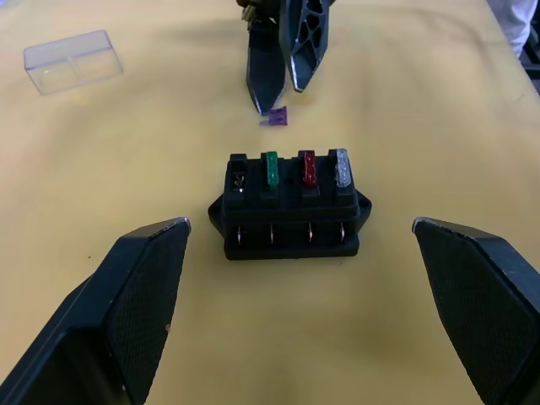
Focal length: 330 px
**Question:** How far from the camera would you say the fuse box at (291, 206) is in centimetres? Digits only.
**Answer:** 14.4

**Question:** what's the real distance the cover at (71, 62) to the fuse box at (291, 206)
Use centimetres. Digits only.
**Answer:** 22.1

**Question:** Which is farther from the spot the photo was taken from, the cover at (71, 62) or the point at (103, 145)?
**Answer:** cover at (71, 62)

**Question:** Let me know the depth of the point at (220, 119). Use centimetres. Digits only.
**Answer:** 22.6

**Question:** Give the depth of the point at (494, 331) relative to the camera. Use centimetres. Digits only.
**Answer:** 6.6

